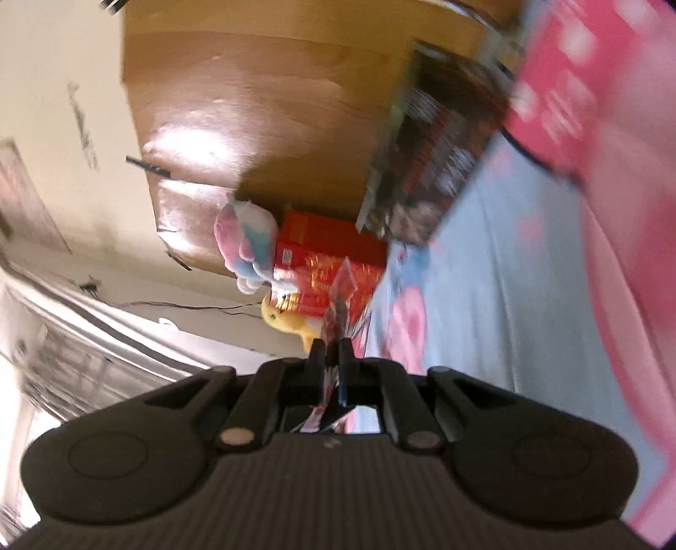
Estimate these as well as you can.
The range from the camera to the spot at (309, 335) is 74.6 cm.
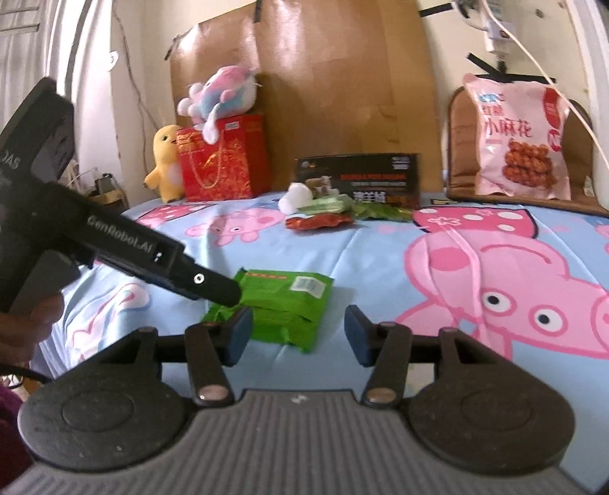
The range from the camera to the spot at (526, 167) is 36.0 cm.
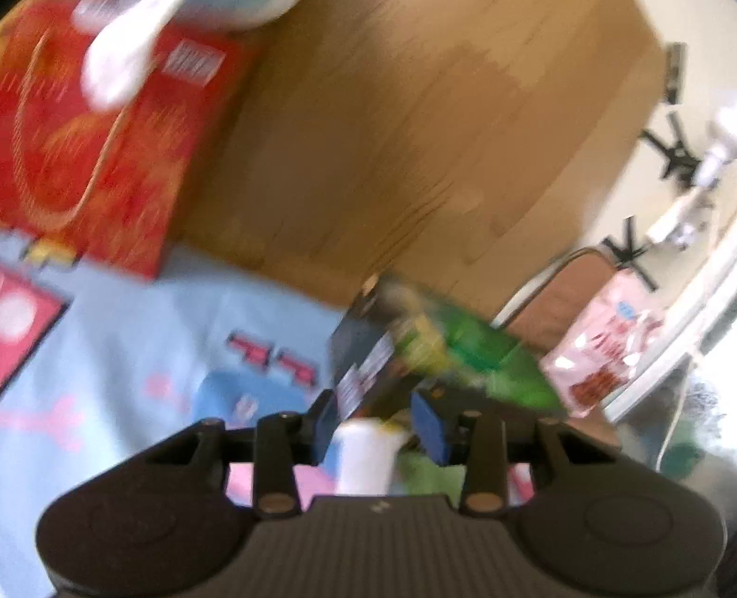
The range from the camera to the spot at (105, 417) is 14.7 cm.
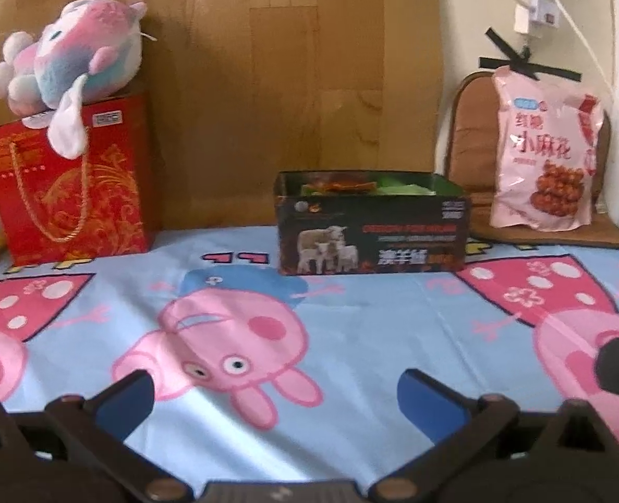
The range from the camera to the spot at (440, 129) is 54.5 cm.
